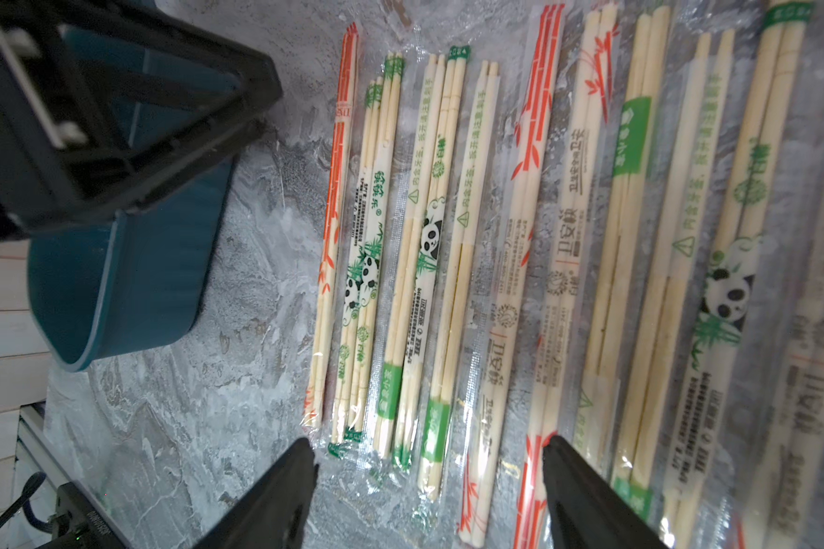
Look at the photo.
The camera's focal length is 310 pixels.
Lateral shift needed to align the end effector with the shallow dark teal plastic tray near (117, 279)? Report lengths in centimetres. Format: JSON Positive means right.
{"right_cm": -20.1}

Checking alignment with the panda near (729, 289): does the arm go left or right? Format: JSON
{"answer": "right"}

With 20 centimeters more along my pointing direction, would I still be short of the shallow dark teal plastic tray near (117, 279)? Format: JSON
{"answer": false}

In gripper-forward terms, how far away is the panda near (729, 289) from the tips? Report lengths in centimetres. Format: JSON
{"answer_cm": 3.1}

